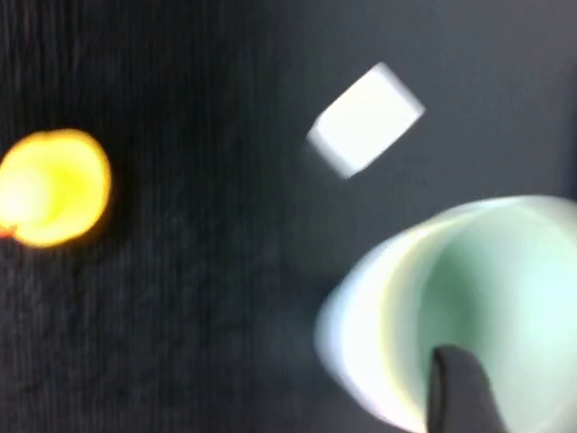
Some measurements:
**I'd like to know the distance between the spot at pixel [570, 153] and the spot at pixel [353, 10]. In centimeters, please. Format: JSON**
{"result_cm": 15.8}

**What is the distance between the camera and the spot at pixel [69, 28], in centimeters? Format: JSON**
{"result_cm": 33.1}

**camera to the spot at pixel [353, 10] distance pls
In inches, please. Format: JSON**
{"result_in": 14.7}

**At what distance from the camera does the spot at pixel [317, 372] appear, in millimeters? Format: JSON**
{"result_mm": 341}

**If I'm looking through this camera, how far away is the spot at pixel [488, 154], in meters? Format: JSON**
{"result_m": 0.383}

